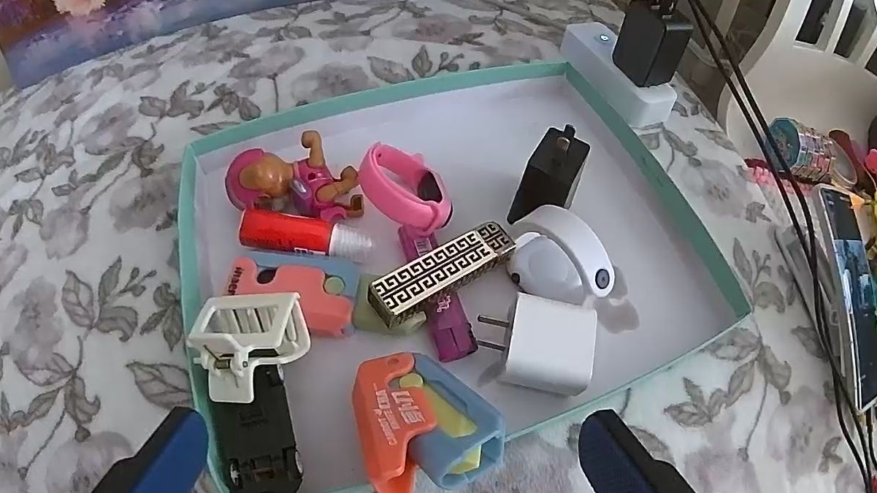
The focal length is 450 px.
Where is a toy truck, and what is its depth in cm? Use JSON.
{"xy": [257, 434], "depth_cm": 18.4}
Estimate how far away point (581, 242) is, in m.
0.199
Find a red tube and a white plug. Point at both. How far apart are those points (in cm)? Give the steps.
Red tube: at (294, 233), depth ≈ 23.5 cm
White plug: at (550, 357), depth ≈ 19.3 cm
Gap across the image ≈ 13.7 cm
Depth gap = 23.5 − 19.3 = 4.2 cm
Straight-line distance = √(gap across the image² + depth gap²) = √(13.7² + 4.2²) = 14.3 cm
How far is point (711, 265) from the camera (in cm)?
22.3
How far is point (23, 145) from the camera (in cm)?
34.4
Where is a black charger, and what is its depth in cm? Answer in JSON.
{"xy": [645, 50], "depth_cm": 27.0}
